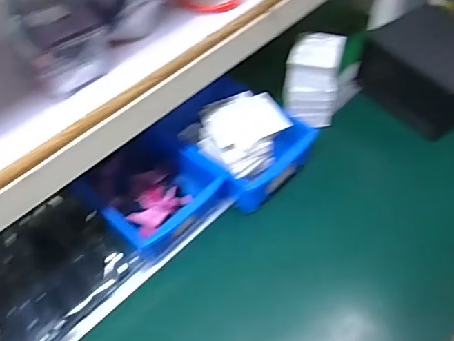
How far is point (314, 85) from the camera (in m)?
0.64
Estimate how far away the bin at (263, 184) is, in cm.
61.2
